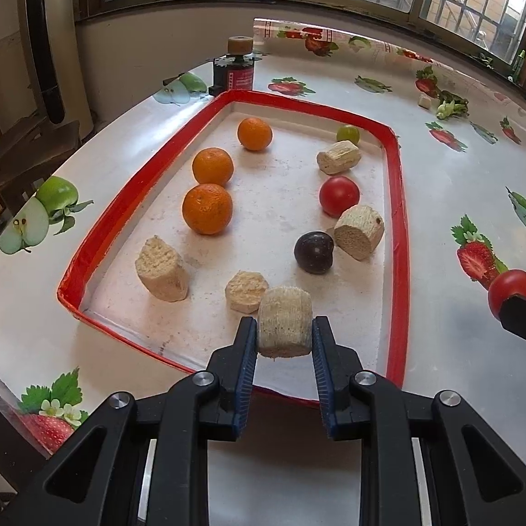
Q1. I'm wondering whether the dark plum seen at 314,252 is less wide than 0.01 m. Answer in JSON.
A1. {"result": false}

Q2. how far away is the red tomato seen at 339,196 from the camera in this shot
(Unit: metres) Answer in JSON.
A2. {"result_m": 0.21}

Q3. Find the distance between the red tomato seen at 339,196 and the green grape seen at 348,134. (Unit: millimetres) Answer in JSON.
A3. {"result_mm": 112}

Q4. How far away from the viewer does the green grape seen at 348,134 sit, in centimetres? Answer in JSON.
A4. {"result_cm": 28}

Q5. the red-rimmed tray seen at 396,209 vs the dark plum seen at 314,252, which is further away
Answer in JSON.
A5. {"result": "red-rimmed tray"}

